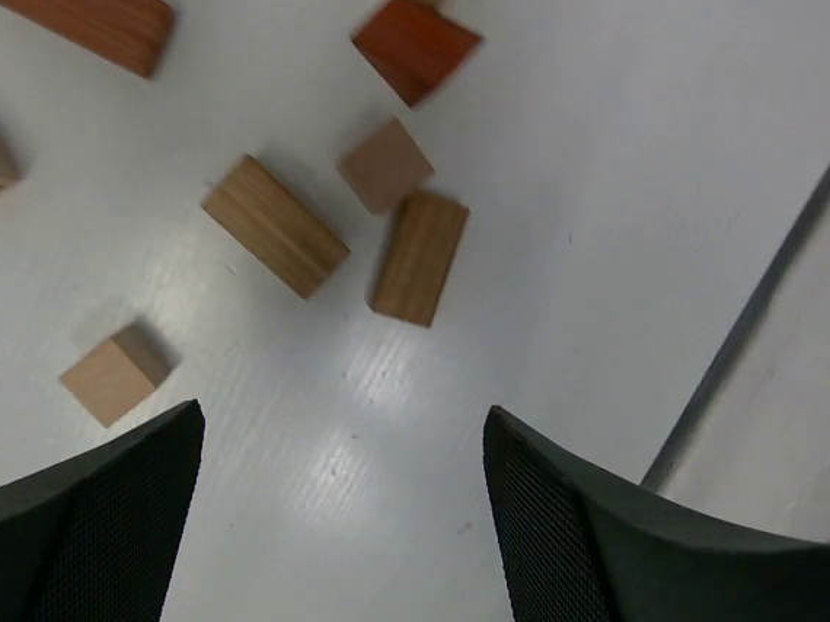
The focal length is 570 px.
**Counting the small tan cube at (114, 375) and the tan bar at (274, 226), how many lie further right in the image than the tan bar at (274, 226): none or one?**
none

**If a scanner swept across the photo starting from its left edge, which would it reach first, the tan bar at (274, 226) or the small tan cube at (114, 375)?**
the small tan cube

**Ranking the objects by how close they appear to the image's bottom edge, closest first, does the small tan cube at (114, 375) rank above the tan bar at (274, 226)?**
yes

